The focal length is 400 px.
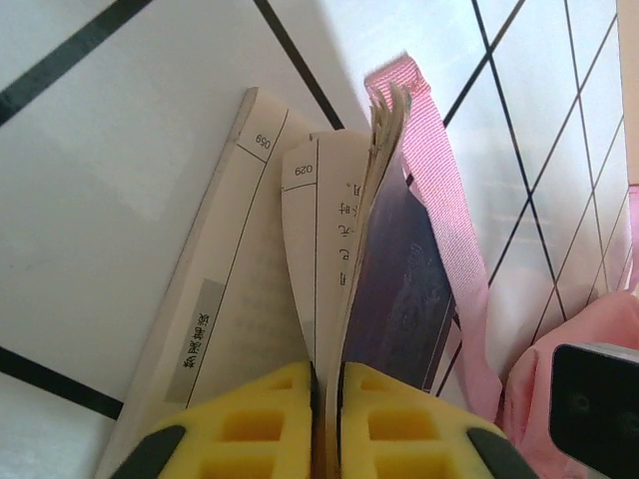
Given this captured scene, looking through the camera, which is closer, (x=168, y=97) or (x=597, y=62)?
(x=168, y=97)

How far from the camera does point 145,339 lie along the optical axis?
0.310 feet

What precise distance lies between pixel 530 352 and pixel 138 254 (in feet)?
0.81

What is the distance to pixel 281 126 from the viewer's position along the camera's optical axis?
11.2 cm

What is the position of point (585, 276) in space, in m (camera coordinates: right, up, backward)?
(0.247, -0.032, -0.360)

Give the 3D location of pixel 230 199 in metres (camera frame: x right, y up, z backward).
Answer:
(-0.023, 0.011, -0.104)

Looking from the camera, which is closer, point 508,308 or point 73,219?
point 73,219

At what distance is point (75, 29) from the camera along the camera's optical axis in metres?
0.08

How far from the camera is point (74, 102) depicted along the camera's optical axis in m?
0.08

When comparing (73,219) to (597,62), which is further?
(597,62)

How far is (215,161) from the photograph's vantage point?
0.329 ft

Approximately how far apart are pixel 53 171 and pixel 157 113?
25mm

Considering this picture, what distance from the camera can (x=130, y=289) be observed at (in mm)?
91

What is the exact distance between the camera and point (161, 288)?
0.10 m

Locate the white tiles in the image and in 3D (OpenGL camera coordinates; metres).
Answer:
(120, 150), at (-0.043, 0.020, -0.085)

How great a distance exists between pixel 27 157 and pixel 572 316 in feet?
1.32

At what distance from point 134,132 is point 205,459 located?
0.221 feet

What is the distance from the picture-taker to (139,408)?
9.4 centimetres
